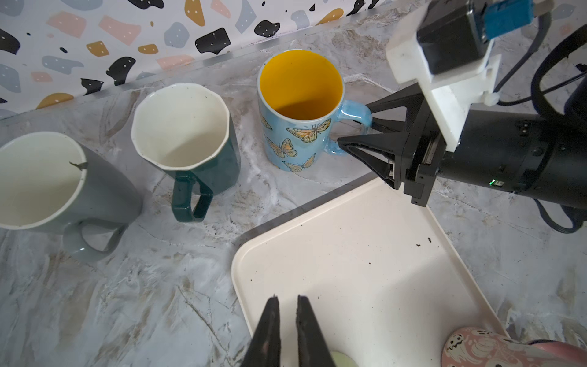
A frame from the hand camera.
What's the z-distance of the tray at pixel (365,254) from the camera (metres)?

0.270m

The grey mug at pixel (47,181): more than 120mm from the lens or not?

Yes

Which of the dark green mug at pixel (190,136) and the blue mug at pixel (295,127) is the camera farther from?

The dark green mug

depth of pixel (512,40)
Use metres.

0.405m

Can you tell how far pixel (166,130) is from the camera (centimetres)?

21.1cm

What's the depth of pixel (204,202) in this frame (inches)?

9.3in

